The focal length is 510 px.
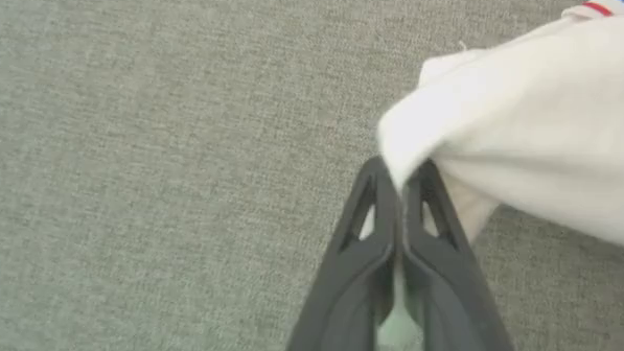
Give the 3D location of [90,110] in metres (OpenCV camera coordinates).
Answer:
(-0.070, -0.022, 0.181)

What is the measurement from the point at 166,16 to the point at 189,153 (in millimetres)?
54

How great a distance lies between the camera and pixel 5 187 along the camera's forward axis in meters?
0.178

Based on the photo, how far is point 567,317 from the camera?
0.139 metres

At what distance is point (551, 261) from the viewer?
0.469 ft

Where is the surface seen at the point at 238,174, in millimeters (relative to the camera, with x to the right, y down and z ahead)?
(-22, 0, 166)

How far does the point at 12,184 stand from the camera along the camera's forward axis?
17.8 centimetres

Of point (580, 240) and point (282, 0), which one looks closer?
point (580, 240)

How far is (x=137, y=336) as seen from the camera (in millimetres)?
158

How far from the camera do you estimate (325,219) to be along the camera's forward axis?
0.157 meters

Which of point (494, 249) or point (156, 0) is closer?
point (494, 249)

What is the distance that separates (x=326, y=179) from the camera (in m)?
0.161

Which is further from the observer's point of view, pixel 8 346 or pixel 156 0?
pixel 156 0

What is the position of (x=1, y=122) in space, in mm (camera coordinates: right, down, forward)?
(-99, -18, 185)

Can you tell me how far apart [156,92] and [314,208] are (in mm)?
66

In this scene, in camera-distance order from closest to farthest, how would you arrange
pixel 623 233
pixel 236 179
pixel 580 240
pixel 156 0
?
pixel 623 233
pixel 580 240
pixel 236 179
pixel 156 0

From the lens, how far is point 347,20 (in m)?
0.177

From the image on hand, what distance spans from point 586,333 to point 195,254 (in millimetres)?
112

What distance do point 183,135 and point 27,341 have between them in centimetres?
6.8

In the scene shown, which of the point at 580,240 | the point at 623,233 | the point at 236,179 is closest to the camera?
the point at 623,233

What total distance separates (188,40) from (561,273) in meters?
0.142

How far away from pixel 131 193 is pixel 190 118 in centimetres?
2.8

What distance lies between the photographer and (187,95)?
0.581ft
